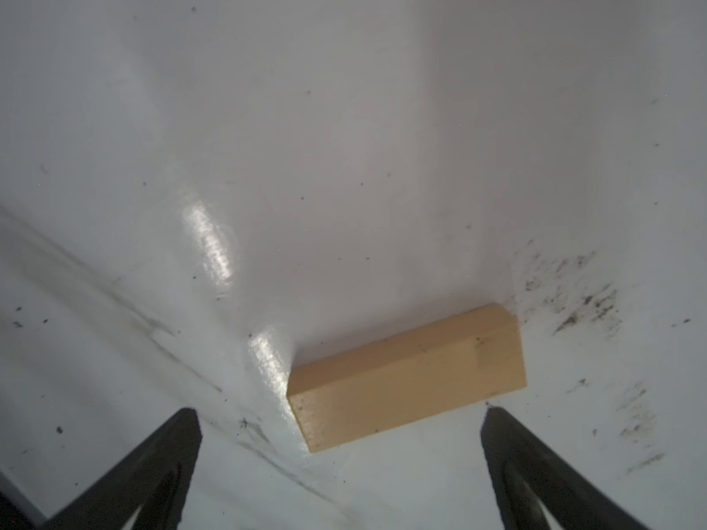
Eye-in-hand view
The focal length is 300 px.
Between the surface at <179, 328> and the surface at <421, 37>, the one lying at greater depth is the surface at <179, 328>.
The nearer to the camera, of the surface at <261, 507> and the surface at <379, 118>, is the surface at <379, 118>.
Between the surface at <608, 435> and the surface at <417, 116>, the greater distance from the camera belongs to the surface at <608, 435>.
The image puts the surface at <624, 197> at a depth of 113 mm.
